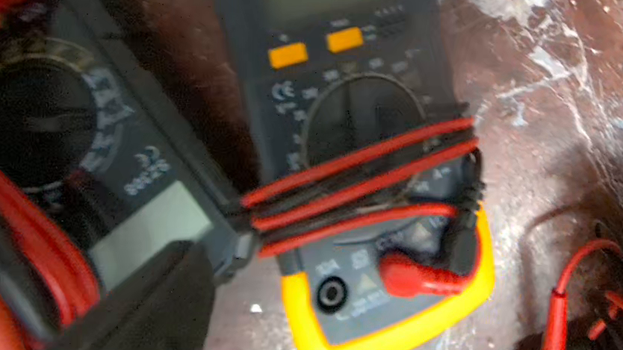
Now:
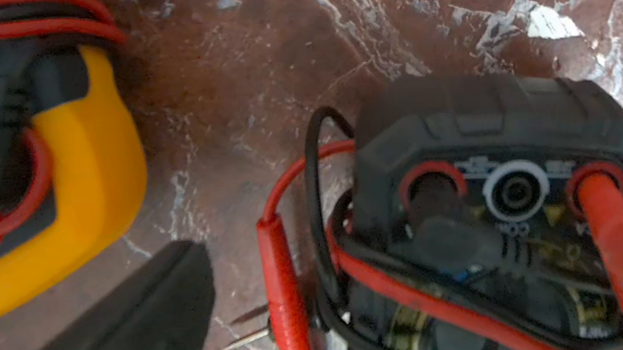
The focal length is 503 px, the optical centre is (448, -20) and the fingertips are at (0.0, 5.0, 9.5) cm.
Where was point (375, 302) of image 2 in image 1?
out of view
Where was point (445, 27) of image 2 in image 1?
out of view
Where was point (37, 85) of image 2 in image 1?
[474, 184]
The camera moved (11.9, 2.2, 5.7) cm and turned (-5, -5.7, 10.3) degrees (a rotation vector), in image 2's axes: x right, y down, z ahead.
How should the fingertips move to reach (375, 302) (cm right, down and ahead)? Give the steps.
In image 1: out of view, so can't triangulate
Estimated depth ≈ 10.3 cm
Right of the camera ≈ -1.5 cm
Down from the camera ≈ 6.2 cm
Offset = (right, down, depth) - fingertips = (-1.5, 6.2, 10.3) - (0.0, 5.0, 9.5) = (-1.5, 1.2, 0.8) cm
Between the fingers? maybe
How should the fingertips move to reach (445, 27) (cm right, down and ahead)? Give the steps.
In image 1: out of view, so can't triangulate
Estimated depth ≈ 14.9 cm
Right of the camera = (x - centre x) * depth / focal length = (445 - 448) * 14.9 / 503 = -0.1 cm
Down from the camera = (y - centre y) * depth / focal length = (27 - (-20)) * 14.9 / 503 = 1.4 cm
Offset = (right, down, depth) - fingertips = (-0.1, 1.4, 14.9) - (0.0, 5.0, 9.5) = (-0.1, -3.6, 5.4) cm
Between the fingers? no
